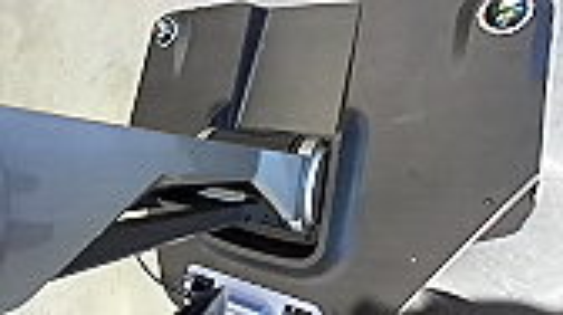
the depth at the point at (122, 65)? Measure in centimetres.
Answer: 100.1 cm
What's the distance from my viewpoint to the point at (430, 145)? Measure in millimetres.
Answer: 375 mm
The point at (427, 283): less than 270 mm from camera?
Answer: no
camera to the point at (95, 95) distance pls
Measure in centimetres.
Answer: 104.6 cm
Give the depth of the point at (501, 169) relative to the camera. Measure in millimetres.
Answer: 345 mm
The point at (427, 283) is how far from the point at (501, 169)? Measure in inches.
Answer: 6.1 in
